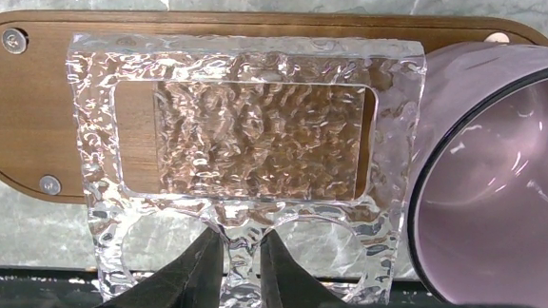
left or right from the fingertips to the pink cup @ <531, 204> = right
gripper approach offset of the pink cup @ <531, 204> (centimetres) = 2.8
